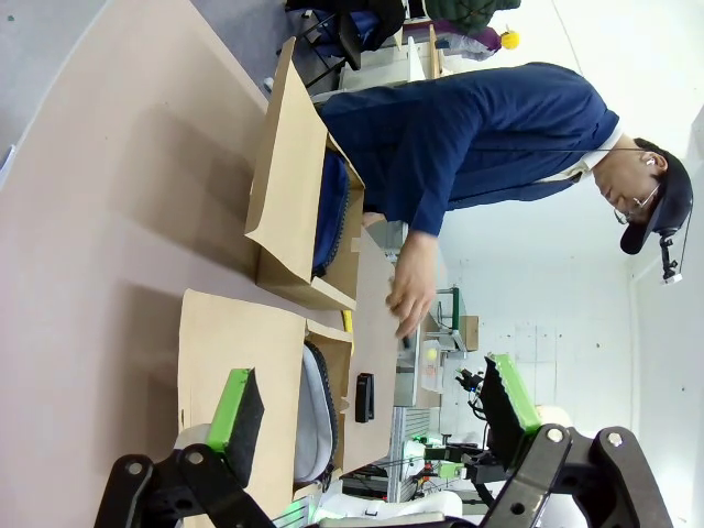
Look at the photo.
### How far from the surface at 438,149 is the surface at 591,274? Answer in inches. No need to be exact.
Roughly 135 in in a straight line.

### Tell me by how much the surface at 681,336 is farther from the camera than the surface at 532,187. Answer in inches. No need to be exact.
Just about 60 in.

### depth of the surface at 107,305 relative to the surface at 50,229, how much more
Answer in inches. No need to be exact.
2 in more distance.

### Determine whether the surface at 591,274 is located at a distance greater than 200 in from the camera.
no

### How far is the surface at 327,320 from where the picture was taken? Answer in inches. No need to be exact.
That's 30 in.

